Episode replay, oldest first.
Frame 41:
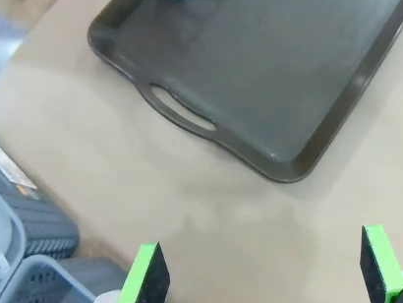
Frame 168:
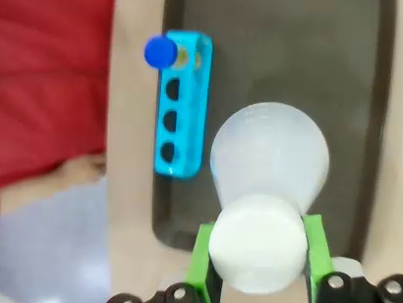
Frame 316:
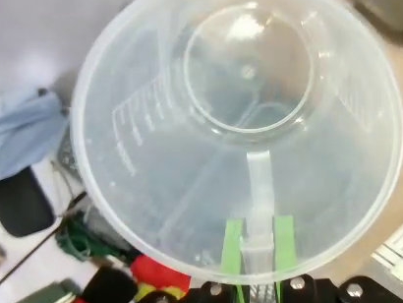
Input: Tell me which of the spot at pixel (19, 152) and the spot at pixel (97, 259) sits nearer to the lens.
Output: The spot at pixel (19, 152)
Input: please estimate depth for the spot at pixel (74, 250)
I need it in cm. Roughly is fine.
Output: 182 cm
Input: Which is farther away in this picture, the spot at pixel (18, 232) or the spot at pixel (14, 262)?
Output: The spot at pixel (14, 262)
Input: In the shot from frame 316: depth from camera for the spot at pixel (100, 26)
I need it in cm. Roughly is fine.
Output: 159 cm
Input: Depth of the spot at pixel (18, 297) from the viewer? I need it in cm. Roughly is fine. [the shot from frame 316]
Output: 262 cm
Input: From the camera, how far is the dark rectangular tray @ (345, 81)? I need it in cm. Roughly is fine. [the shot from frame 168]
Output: 40 cm
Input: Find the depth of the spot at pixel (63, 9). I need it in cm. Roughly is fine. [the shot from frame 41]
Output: 42 cm
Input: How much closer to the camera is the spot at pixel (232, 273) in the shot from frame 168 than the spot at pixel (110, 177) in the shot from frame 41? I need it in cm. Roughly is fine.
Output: 25 cm
